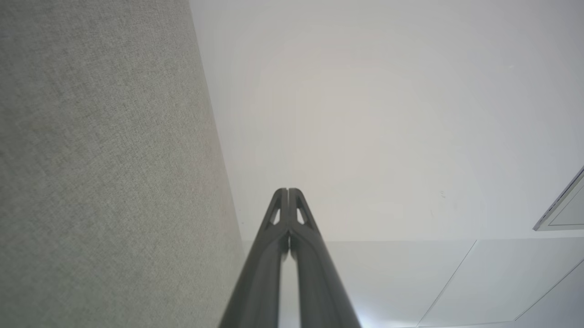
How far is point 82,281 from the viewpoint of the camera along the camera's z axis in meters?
0.139

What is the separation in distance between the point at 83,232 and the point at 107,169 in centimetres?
4.5

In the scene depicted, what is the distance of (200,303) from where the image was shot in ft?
0.967

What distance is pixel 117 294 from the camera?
0.165 metres

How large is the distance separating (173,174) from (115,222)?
3.22 inches

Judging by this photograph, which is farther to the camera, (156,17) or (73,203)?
(156,17)

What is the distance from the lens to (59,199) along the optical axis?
0.416 feet

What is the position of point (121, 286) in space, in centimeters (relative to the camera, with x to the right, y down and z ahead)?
(-13.2, 10.1, 16.8)

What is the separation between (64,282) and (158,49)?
8.35 inches

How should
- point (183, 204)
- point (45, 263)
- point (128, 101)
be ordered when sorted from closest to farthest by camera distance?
point (45, 263), point (128, 101), point (183, 204)

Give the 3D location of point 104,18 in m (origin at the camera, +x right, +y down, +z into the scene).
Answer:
(-0.140, -0.105, 0.161)

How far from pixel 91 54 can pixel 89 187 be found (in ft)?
0.304

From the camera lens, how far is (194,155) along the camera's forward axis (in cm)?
29.2

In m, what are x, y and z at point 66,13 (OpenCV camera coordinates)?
(-0.142, -0.091, 0.131)

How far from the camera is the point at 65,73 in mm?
132

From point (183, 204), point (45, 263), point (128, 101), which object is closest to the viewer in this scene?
point (45, 263)

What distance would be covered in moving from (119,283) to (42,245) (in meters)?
0.069

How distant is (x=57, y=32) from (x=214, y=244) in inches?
11.95

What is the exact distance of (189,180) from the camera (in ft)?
0.898

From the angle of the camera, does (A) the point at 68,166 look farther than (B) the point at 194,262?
No

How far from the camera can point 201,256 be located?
299 mm

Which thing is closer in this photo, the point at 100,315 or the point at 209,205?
the point at 100,315

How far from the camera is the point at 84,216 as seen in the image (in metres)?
0.142
